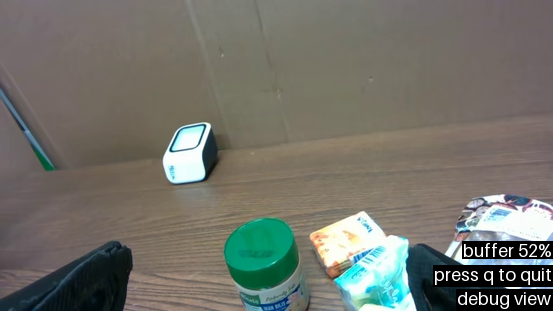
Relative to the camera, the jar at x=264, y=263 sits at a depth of 0.231 m.
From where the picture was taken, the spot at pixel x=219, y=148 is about 0.713 m away.
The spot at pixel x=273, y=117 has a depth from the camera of 0.638 m.
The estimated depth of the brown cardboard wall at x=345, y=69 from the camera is 0.554 m.
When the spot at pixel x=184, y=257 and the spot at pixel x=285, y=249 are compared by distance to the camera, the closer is the spot at pixel x=285, y=249.
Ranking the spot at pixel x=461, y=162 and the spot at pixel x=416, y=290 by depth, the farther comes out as the spot at pixel x=461, y=162.
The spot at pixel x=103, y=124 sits 0.783 m from the camera.
